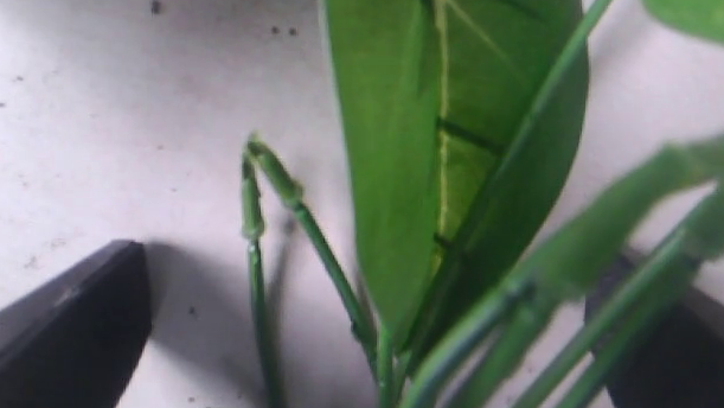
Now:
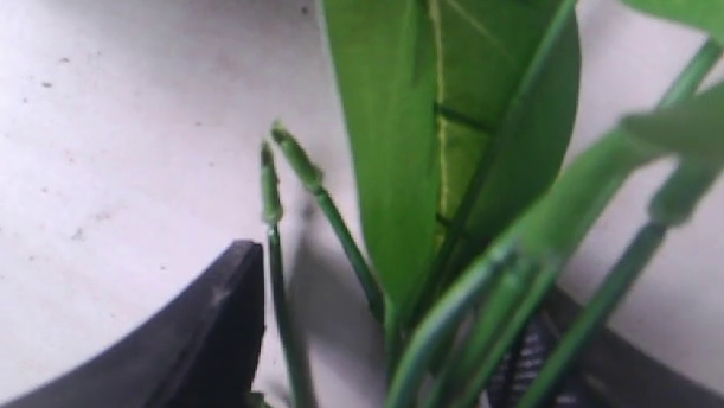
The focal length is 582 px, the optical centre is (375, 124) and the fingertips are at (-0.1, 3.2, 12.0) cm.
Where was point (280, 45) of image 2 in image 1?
[250, 64]
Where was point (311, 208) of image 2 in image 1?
[291, 223]
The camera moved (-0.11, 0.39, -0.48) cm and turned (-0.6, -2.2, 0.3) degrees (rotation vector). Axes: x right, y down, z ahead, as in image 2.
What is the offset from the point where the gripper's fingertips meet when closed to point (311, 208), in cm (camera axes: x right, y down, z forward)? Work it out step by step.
Match in image 1: (291, 223)
Lens distortion: small
Corrected for the turn = (291, 223) rotated by (0.6, 2.2, -0.3) degrees = (314, 217)
Shift in y = 217 - 208 = 9 px, too small to triangulate
Estimated depth ≈ 13.2 cm
Right of the camera = (x - centre x) × depth / focal length = (311 - 375) × 13.2 / 582 = -1.5 cm
Down from the camera = (y - centre y) × depth / focal length = (208 - 124) × 13.2 / 582 = 1.9 cm
From the fingertips = (right, down, depth) - fingertips = (-1.5, 1.9, 13.2) - (-0.1, 3.2, 12.0) = (-1.4, -1.3, 1.2) cm
Between the fingers? no
